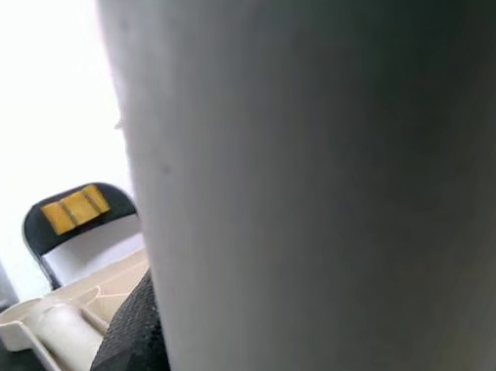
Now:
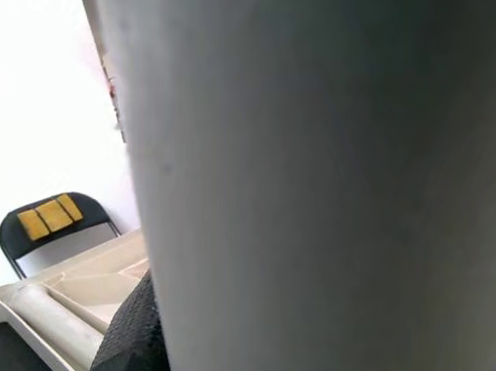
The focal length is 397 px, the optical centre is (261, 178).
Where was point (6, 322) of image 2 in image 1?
[30, 349]
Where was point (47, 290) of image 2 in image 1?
[81, 312]
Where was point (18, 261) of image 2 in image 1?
[44, 256]
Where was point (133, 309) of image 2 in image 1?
on the gripper
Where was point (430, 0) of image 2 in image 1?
on the gripper
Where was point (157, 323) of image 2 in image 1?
on the gripper
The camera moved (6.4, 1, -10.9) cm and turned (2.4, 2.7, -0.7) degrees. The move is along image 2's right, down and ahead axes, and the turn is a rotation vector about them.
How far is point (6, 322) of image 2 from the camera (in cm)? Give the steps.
In image 1: (30, 349)
Lens distortion: small
Without the rotation = (30, 349) rotated by (-2.4, -2.7, 0.7) degrees = (-3, 371)
Parallax in y = 371 - 322 = 49 px
Pixels from centre = 371 - 178 = 193 px
Depth = (focal length * move down - pixels from centre * move ahead) / parallax = (397 * 1 - 193 * (-10.9)) / 49 = (397 - (-2103.7)) / 49 = 2500.7 / 49 = 51.0 cm
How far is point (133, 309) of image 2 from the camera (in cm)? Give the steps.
In image 1: it moves with the camera, so can't triangulate
Estimated depth: about 7.1 cm
